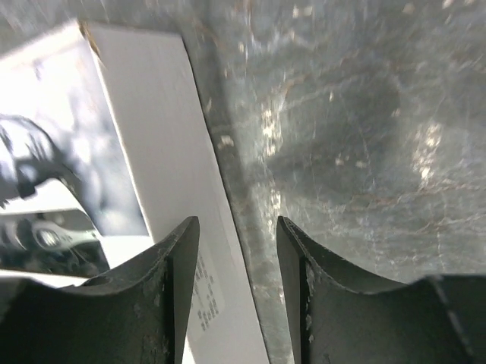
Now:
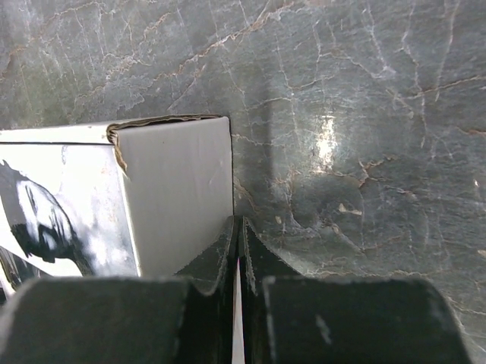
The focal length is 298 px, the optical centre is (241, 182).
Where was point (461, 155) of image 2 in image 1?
out of view
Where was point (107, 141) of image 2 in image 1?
moved
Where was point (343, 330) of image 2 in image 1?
on the gripper
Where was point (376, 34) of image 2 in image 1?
out of view
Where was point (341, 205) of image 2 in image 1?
[294, 9]
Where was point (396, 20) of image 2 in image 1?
out of view
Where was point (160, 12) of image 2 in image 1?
out of view
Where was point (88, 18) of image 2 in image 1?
out of view
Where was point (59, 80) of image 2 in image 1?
out of view
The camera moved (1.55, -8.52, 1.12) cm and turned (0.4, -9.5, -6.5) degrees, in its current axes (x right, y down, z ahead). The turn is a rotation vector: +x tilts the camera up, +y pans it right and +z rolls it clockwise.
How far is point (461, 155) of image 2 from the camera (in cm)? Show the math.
Same point in image 1: out of view, so can't triangulate
Estimated depth ≈ 9.3 cm
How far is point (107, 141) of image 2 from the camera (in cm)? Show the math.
Same point in image 1: it moved, so can't triangulate
Estimated depth ≈ 9.6 cm
